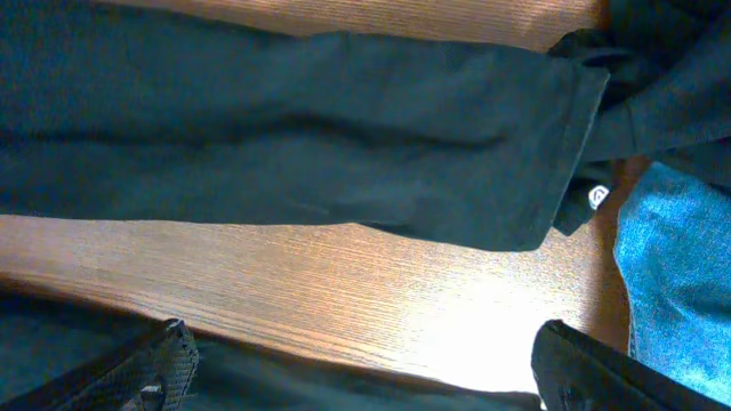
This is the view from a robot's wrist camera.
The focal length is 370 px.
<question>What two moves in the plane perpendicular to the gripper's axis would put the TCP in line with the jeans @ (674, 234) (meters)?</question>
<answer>0.200 right, then 0.044 down</answer>
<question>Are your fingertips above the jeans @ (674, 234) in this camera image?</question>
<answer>No</answer>
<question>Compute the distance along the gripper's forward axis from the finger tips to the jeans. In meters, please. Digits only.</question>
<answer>0.136</answer>
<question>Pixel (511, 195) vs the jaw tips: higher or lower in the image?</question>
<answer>Higher</answer>
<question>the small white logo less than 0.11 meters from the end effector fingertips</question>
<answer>No</answer>
